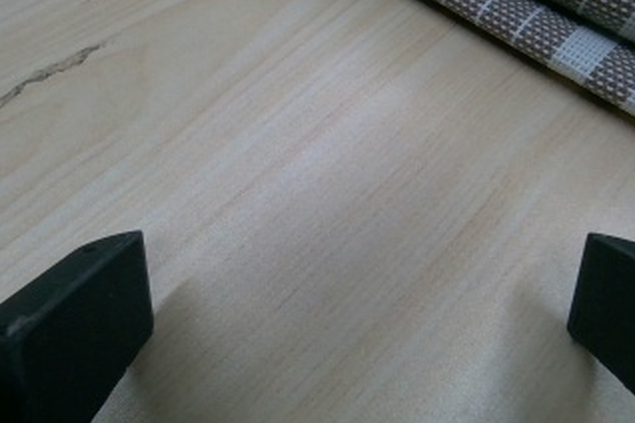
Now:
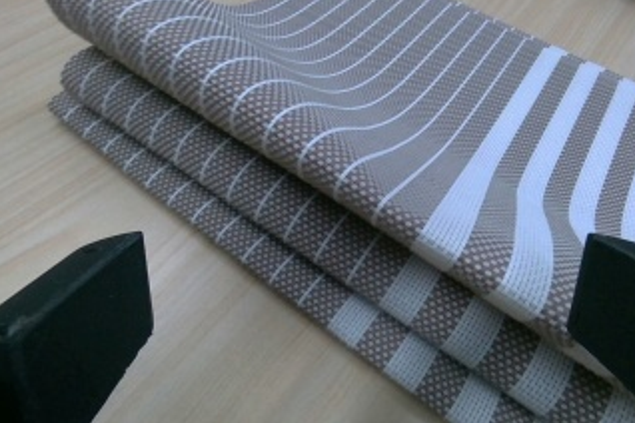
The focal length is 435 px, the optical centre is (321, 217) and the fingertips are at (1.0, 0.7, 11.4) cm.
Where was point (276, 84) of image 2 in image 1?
out of view
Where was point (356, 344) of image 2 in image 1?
[590, 74]
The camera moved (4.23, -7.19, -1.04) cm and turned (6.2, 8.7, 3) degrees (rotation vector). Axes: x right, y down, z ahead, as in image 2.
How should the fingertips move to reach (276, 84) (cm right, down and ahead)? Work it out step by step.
Same point in image 1: out of view, so can't triangulate
Depth ≈ 13.8 cm
Right of the camera = (x - centre x) × depth / focal length = (276 - 321) × 13.8 / 435 = -1.4 cm
Down from the camera = (y - centre y) × depth / focal length = (84 - 217) × 13.8 / 435 = -4.2 cm
From the fingertips = (right, down, depth) - fingertips = (-1.4, -4.2, 13.8) - (1.0, 0.7, 11.4) = (-2.4, -4.9, 2.4) cm
If I closed now, would that point be between the fingertips? no
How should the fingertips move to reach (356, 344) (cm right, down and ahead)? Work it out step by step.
Same point in image 1: (590, 74)
Lens distortion: small
Corrected for the turn = (590, 74) rotated by (-6.2, -8.7, -3) degrees = (494, 122)
Disparity in y = 122 - 344 = -222 px
Pixels from centre = 122 - 217 = -95 px
Depth = (focal length × move down - pixels from centre × move ahead) / disparity = (435 × (-7.19) - (-95) × (-1.04)) / (-222) = (-3127.65 - 98.8) / (-222) = -3226.45 / (-222) = 14.5 cm
Right of the camera = (x - centre x) × depth / focal length = (356 - 321) × 14.5 / 435 = 1.2 cm
Down from the camera = (y - centre y) × depth / focal length = (344 - 217) × 14.5 / 435 = 4.2 cm
From the fingertips = (right, down, depth) - fingertips = (1.2, 4.2, 14.5) - (1.0, 0.7, 11.4) = (0.2, 3.5, 3.1) cm
If I closed now, would that point be between the fingertips? no
